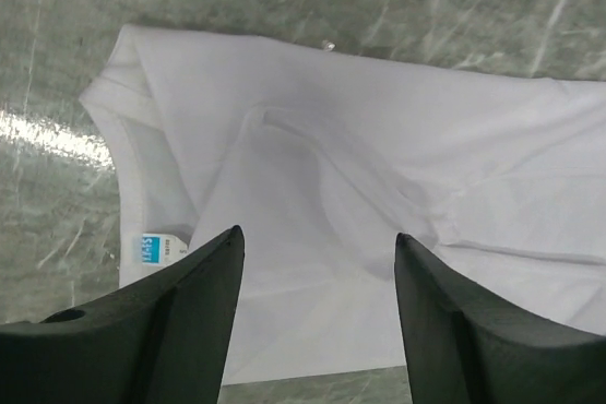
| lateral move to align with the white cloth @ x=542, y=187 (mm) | 168 right |
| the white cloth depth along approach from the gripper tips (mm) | 138 |
